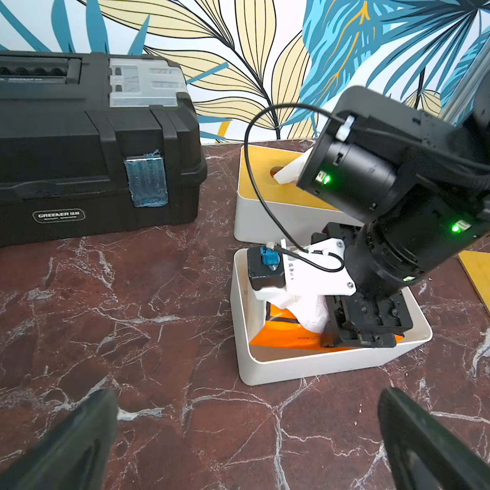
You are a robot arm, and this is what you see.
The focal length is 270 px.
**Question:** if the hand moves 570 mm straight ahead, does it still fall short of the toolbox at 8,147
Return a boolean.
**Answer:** false

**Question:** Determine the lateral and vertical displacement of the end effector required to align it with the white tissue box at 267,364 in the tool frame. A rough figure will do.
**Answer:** right 21 mm, then down 139 mm

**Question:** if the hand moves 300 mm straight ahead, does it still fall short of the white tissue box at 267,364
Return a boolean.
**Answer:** false

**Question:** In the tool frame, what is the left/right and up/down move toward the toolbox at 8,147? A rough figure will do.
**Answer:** left 255 mm, then up 42 mm

